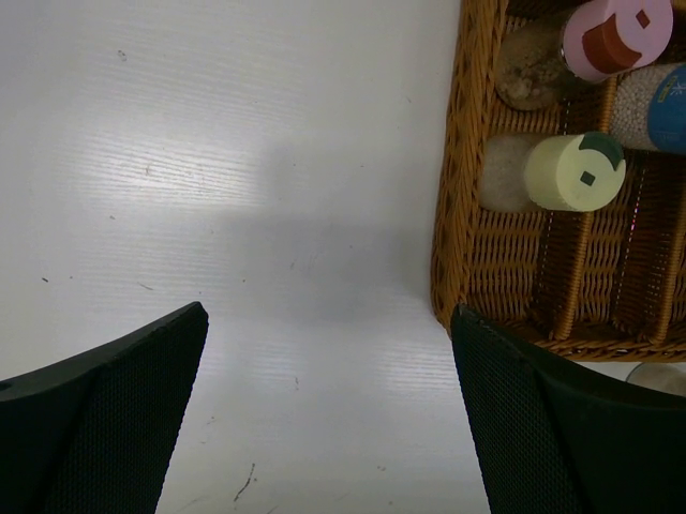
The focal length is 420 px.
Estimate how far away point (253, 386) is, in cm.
35.8
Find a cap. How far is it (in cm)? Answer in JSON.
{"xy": [575, 174], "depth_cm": 24.5}
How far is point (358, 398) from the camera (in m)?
0.376
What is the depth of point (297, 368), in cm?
36.1
